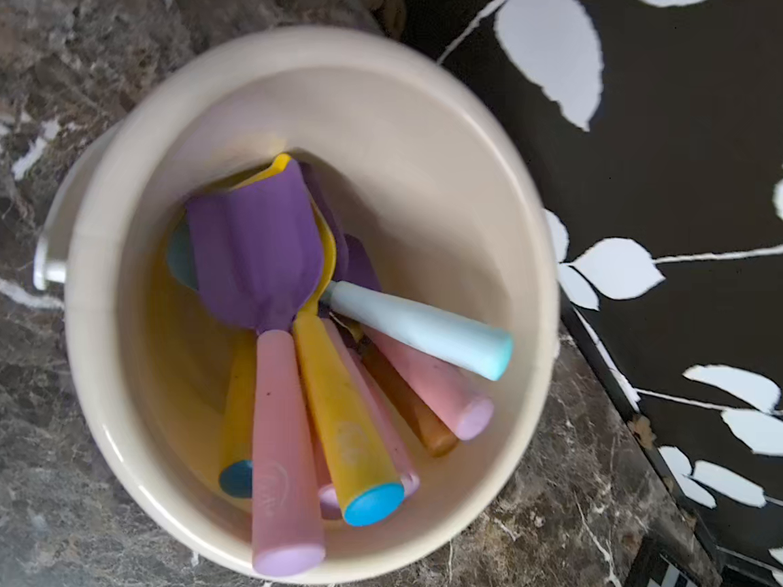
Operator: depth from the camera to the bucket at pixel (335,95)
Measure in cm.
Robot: 20.1 centimeters
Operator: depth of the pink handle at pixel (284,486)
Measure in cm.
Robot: 17.2 centimeters
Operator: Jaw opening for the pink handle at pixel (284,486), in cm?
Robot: 2.3 centimeters
